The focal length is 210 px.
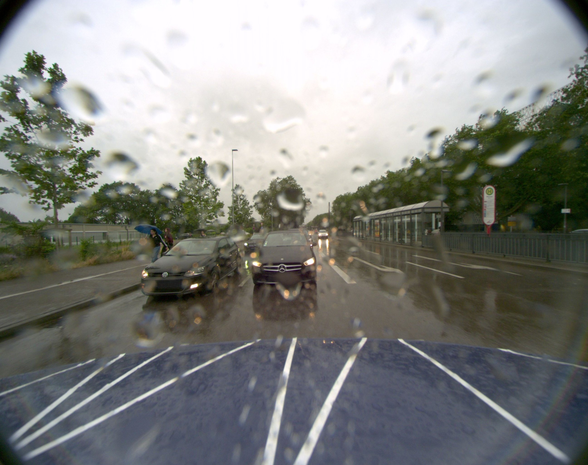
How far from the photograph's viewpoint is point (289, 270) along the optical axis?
5.02m

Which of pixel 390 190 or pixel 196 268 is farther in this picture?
pixel 390 190

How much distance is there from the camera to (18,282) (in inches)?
255

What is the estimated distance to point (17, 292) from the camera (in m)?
5.51

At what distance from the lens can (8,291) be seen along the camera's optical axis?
5554 millimetres

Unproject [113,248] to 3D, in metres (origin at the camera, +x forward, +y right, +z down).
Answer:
(12.57, -11.04, 0.82)

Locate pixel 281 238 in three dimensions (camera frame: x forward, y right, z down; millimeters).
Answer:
(6930, -472, 111)

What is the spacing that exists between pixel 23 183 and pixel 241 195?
24.7 meters

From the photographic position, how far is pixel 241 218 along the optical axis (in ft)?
107

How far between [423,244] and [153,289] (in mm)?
14657

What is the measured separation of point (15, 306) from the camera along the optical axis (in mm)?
4511

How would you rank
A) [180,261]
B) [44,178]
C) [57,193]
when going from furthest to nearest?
[57,193] > [44,178] > [180,261]

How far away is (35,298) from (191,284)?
4161mm

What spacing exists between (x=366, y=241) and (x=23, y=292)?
2324 centimetres

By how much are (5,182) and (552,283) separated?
1959cm

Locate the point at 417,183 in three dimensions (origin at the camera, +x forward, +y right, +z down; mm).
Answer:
(35458, 21015, -8733)

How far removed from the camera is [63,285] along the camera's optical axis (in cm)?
620

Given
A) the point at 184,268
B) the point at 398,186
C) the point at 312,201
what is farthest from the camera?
the point at 312,201

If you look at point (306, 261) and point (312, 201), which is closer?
point (306, 261)

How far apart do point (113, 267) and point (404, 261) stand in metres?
13.0

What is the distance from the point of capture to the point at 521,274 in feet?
21.8

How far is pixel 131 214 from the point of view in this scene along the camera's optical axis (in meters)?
62.0

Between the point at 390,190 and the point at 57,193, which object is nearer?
the point at 57,193
